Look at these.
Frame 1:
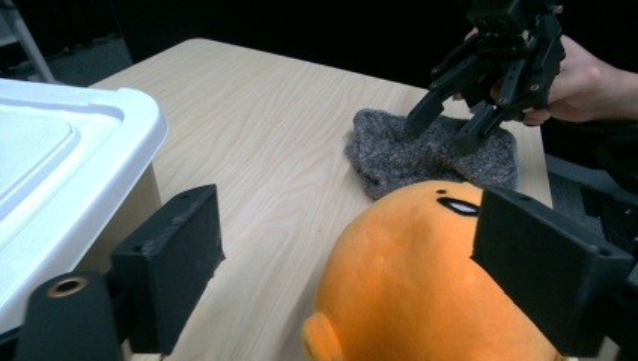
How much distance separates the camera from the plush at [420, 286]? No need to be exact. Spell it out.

Fifteen centimetres

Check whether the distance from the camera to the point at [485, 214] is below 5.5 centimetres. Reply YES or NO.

NO

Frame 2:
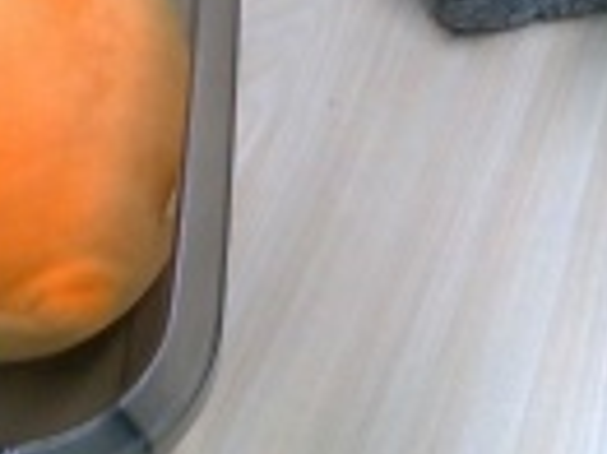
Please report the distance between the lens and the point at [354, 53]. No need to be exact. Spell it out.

Forty-one centimetres

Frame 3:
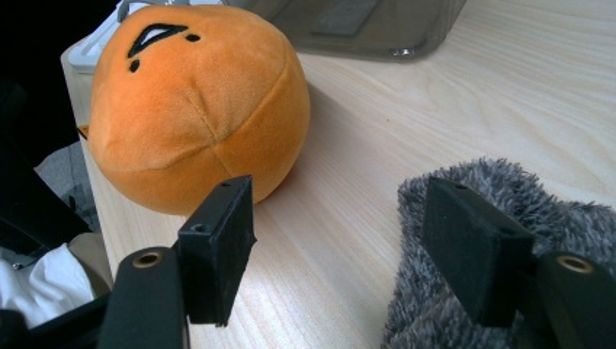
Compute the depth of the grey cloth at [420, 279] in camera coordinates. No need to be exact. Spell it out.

Fourteen centimetres

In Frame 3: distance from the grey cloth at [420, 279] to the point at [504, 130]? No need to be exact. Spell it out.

Eleven centimetres

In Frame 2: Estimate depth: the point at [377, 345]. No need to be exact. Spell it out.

Thirty-three centimetres

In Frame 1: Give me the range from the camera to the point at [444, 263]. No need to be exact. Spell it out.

Fifteen centimetres

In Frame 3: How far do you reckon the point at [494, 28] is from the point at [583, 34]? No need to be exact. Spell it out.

Five centimetres

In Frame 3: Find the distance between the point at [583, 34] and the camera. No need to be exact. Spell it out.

Twenty-one centimetres

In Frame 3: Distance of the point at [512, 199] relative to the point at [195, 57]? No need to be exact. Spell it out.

Fourteen centimetres

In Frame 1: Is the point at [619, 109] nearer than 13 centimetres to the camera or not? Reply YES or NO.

NO

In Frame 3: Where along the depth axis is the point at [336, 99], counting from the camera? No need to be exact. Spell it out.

Twenty-four centimetres

